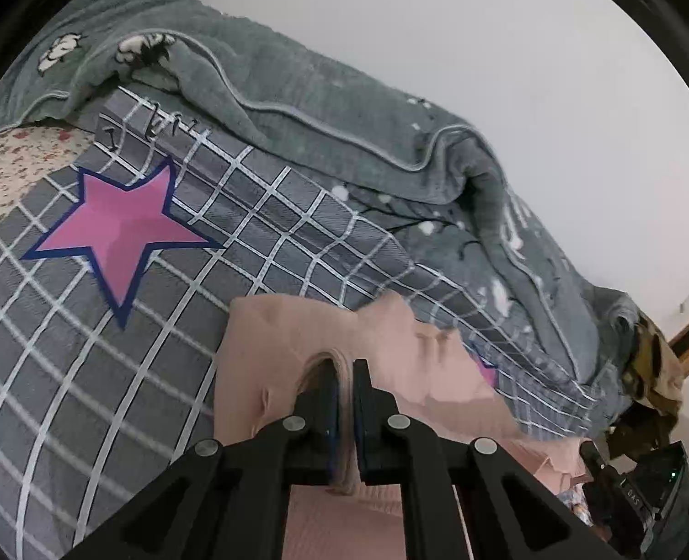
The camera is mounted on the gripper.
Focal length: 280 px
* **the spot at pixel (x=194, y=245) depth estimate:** 214 millimeters
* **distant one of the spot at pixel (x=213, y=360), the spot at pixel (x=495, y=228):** The spot at pixel (x=495, y=228)
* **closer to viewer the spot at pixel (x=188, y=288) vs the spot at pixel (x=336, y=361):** The spot at pixel (x=336, y=361)
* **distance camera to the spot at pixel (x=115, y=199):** 185 millimeters
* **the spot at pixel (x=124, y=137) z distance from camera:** 190 millimeters
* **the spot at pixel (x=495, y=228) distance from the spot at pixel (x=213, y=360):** 366 millimeters
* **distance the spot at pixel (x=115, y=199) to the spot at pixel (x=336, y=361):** 241 millimeters
